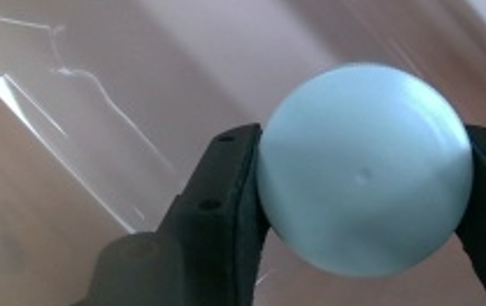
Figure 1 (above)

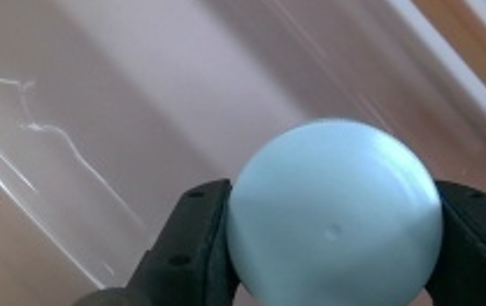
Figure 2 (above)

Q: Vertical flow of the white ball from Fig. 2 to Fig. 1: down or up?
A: up
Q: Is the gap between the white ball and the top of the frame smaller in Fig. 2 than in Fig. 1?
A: no
